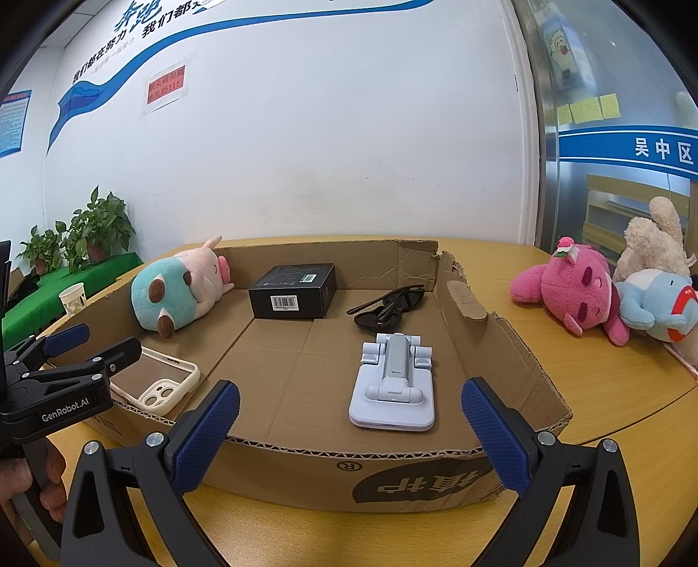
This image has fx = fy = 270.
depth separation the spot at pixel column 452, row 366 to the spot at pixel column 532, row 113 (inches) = 13.5
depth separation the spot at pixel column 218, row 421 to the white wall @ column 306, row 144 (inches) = 26.3
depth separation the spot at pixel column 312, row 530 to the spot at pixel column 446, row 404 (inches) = 3.4
